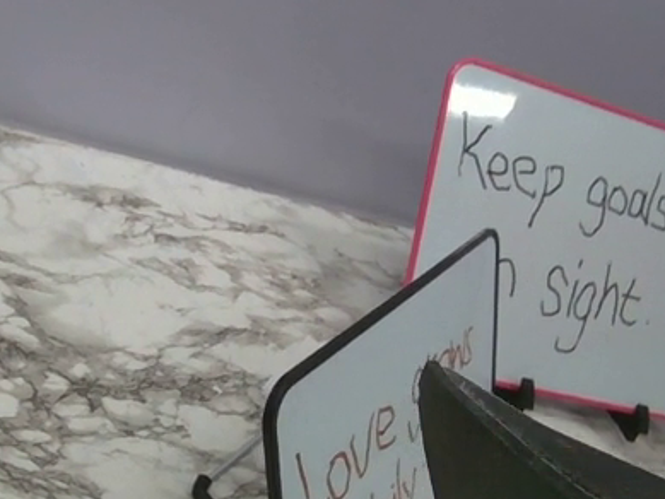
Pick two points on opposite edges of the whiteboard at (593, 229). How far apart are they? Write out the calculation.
Real size ≈ 29.5 cm
Edges: (558, 398), (618, 112)
Size in the image = sqrt((618 - 558)^2 + (398 - 112)^2) = 292 px
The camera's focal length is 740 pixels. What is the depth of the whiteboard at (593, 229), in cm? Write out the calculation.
Depth = focal length * real size / size in the image = 740 * 29.5 / 292 = 74.8 cm
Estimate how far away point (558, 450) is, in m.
0.101
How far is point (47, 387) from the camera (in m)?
0.529
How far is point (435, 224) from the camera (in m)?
0.693
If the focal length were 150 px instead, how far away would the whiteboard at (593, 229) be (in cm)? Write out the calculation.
Depth = focal length * real size / size in the image = 150 * 29.5 / 292 = 15.2 cm
